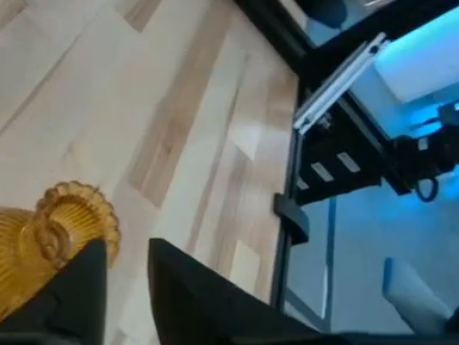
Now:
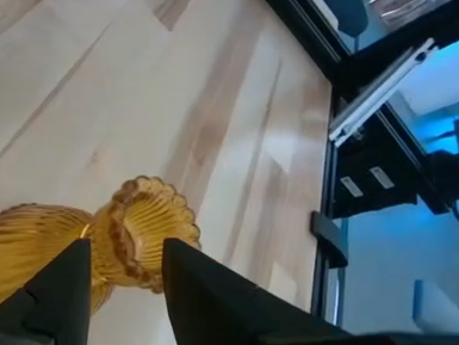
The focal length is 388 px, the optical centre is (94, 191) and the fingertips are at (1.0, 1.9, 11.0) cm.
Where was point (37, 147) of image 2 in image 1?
[19, 141]
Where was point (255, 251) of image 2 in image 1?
[220, 230]
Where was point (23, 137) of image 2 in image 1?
[6, 133]
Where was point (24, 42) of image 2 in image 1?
[6, 49]
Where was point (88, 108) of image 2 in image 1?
[64, 106]
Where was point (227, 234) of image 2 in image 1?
[192, 216]
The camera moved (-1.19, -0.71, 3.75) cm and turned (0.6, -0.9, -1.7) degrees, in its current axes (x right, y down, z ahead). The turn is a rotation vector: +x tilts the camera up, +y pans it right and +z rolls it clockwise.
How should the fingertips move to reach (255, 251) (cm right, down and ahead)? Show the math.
In image 1: (220, 230)
Lens distortion: small
With the camera's turn undone = (220, 230) rotated by (-0.6, 0.9, 1.7) degrees = (226, 238)
Parallax in x = 226 - 255 = -29 px
Pixels from centre = 226 - 94 = 132 px
Depth = (focal length · move right - pixels from centre · move ahead) / parallax = (388 · (-1.19) - 132 · 3.75) / (-29) = (-461.72 - 495) / (-29) = -956.72 / (-29) = 33.0 cm
Right of the camera = (x - centre x) · depth / focal length = (255 - 94) · 33.0 / 388 = 13.7 cm
Down from the camera = (y - centre y) · depth / focal length = (251 - 191) · 33.0 / 388 = 5.1 cm
From the fingertips = (right, down, depth) - fingertips = (13.7, 5.1, 33.0) - (1.0, 1.9, 11.0) = (12.7, 3.2, 22.0) cm
Would closing now pinch that exact spot? no
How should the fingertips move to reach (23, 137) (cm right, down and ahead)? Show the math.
In image 1: (6, 133)
Lens distortion: small
With the camera's turn undone = (6, 133) rotated by (-0.6, 0.9, 1.7) degrees = (14, 135)
Parallax in x = 14 - 23 = -9 px, too small to triangulate
Depth ≈ 22.8 cm
Right of the camera = (x - centre x) · depth / focal length = (23 - 94) · 22.8 / 388 = -4.2 cm
Down from the camera = (y - centre y) · depth / focal length = (137 - 191) · 22.8 / 388 = -3.2 cm
From the fingertips = (right, down, depth) - fingertips = (-4.2, -3.2, 22.8) - (1.0, 1.9, 11.0) = (-5.2, -5.1, 11.8) cm
Would closing now pinch that exact spot? no
